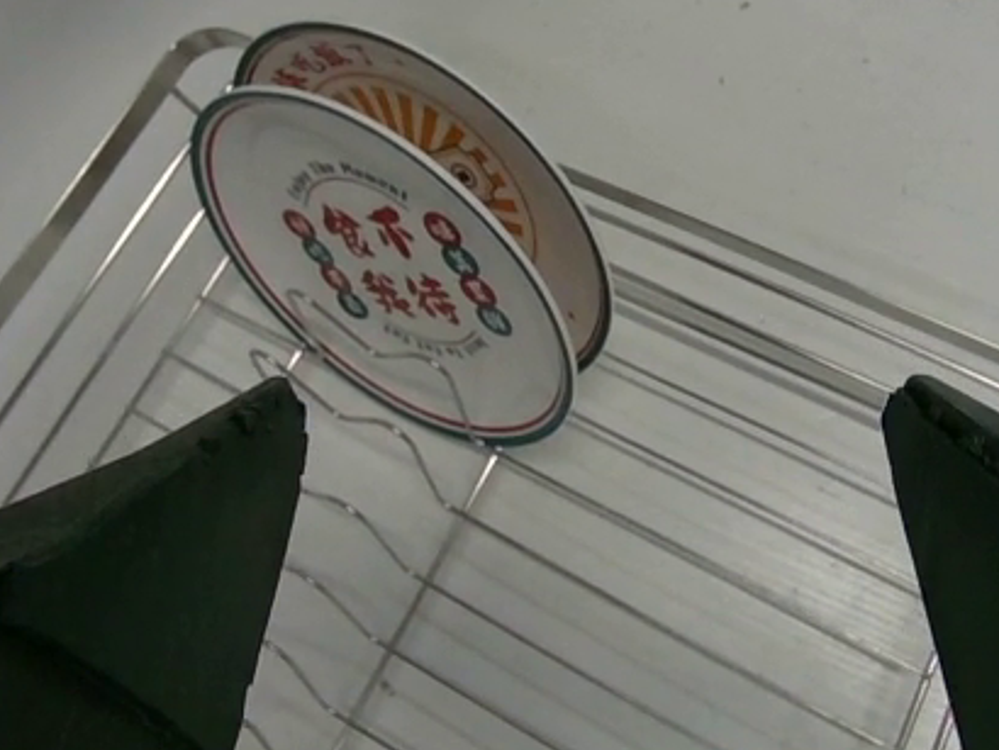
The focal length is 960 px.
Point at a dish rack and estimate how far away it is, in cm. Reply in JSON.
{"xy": [649, 617], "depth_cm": 39.7}
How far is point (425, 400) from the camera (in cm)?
43.0
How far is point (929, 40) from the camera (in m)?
0.483
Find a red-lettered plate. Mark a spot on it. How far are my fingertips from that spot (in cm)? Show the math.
Where the fingertips would meet: pixel (590, 398), depth ≈ 14.9 cm
Red-lettered plate: pixel (339, 222), depth ≈ 37.4 cm
Forward = object depth − fingertip depth = 37.4 − 14.9 = 22.5 cm
Right of the fingertips ≈ -10.1 cm
Down from the fingertips ≈ -3.3 cm
Distance = √(forward² + right² + down²) = √(22.5² + (-10.1)² + (-3.3)²) = 24.9 cm
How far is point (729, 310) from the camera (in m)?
0.444
